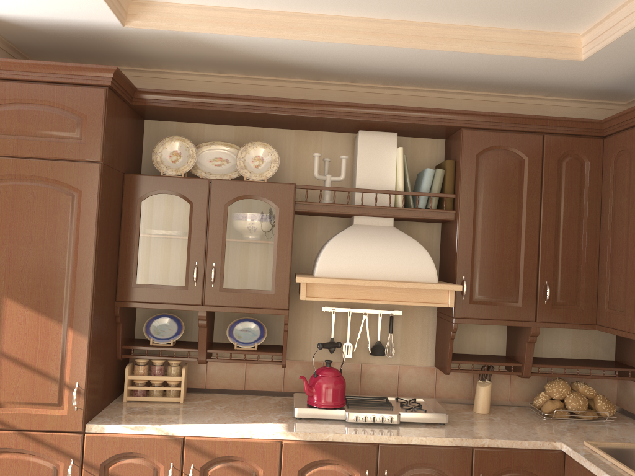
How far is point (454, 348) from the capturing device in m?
2.94

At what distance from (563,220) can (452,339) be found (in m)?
0.80

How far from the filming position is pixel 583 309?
268 centimetres

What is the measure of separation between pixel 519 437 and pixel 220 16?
222 cm

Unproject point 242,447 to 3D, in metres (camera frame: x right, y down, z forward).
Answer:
(-0.31, 0.87, 2.28)

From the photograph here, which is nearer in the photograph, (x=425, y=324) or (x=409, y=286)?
(x=409, y=286)

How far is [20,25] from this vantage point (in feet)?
7.78

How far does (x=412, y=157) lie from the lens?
2958 mm

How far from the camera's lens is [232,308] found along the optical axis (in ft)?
8.48

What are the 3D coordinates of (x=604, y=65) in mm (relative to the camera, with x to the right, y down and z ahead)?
(1287, -773, 2461)

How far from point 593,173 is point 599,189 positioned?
3.3 inches

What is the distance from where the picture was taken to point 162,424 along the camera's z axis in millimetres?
2316

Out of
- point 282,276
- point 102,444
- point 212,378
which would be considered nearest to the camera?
point 102,444

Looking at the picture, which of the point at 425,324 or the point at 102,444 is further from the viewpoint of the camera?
the point at 425,324

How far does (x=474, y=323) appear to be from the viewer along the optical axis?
2647 mm

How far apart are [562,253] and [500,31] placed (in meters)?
1.09

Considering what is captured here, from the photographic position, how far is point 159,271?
2.58 metres

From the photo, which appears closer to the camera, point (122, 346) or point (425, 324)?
point (122, 346)

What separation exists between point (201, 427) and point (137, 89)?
154cm

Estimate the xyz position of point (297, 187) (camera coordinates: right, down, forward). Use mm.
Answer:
(-98, -245, 2669)

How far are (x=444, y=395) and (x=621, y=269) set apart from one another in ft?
3.53

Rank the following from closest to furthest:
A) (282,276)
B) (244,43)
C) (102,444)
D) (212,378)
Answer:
(102,444) → (244,43) → (282,276) → (212,378)

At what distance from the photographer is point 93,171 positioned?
7.47 feet
